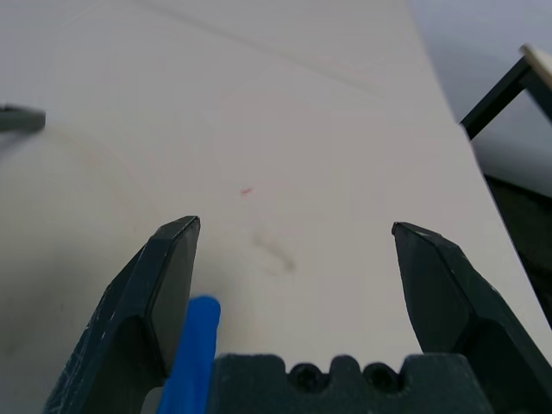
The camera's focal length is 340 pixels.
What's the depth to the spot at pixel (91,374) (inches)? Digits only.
2.5
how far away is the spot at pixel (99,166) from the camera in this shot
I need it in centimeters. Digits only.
22.0
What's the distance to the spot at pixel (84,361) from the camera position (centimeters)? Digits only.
6.5
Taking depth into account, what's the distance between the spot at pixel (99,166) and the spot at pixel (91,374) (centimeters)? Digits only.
18.4
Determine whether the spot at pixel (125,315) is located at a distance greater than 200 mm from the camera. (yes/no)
no
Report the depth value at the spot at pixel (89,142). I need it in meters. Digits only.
0.230
